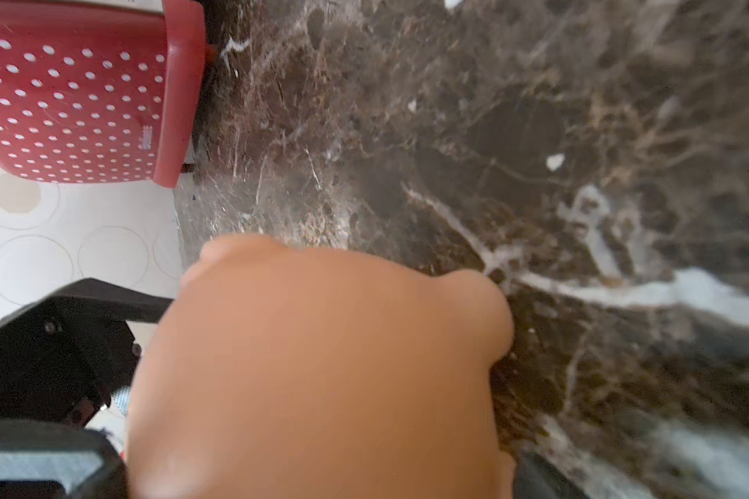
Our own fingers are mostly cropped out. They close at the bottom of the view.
- how much further forward from the gripper tips to the red polka-dot toaster
(A) 37.4 centimetres
(B) 22.8 centimetres
- (B) 22.8 centimetres
- Determine the left-right offset of the red polka-dot toaster from the fingertips.
(A) 17.6 centimetres left
(B) 17.6 centimetres right
- (A) 17.6 centimetres left
- How much should the hand move up or down, in its own frame, to line up with the red polka-dot toaster?
(A) 10.1 centimetres up
(B) 10.1 centimetres down
- (A) 10.1 centimetres up
